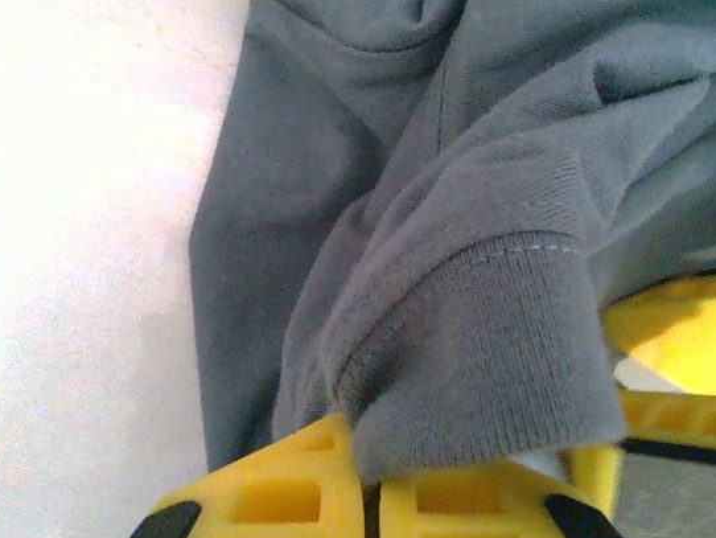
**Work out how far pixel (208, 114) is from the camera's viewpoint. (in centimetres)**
About 17.6cm

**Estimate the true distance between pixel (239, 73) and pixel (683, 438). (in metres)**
About 0.168m

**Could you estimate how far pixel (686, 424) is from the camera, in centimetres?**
About 12.4cm

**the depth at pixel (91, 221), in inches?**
About 6.6in

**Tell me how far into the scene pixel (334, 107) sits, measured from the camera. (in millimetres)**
About 177mm

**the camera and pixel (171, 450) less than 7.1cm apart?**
No

